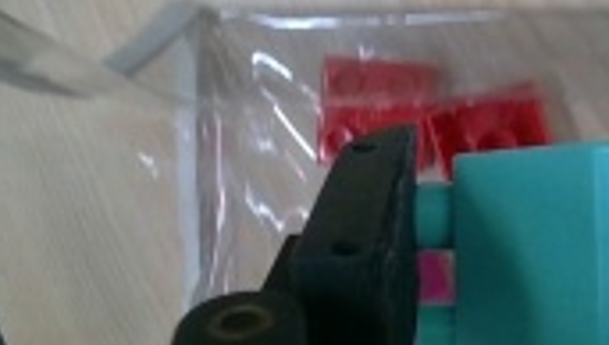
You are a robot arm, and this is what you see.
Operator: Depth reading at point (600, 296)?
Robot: Approximately 8.1cm
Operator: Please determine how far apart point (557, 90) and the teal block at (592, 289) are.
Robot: Approximately 15.1cm
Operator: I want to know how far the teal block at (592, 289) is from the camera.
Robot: Approximately 8.1cm
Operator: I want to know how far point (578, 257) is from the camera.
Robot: Approximately 8.3cm
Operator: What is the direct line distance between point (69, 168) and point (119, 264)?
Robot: Approximately 3.6cm
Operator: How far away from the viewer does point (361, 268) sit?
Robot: Approximately 7.4cm
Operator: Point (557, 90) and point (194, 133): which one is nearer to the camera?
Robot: Point (557, 90)
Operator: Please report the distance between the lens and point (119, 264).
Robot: Approximately 27.6cm
